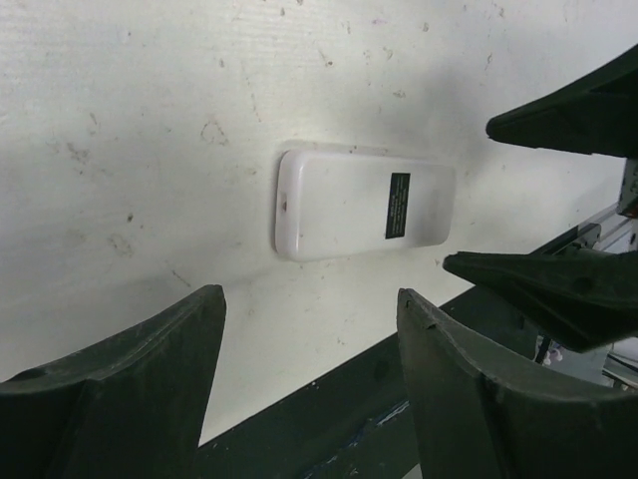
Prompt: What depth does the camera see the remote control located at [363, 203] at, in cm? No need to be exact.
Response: I'd say 23 cm.

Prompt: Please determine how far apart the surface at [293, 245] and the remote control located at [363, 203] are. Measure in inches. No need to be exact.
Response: roughly 2 in

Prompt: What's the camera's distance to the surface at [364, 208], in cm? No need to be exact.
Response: Close to 23 cm.

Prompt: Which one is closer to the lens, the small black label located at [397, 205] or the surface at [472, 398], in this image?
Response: the surface at [472, 398]

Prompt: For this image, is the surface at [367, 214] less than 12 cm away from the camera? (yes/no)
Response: no

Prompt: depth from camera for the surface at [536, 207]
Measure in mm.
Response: Around 411 mm.

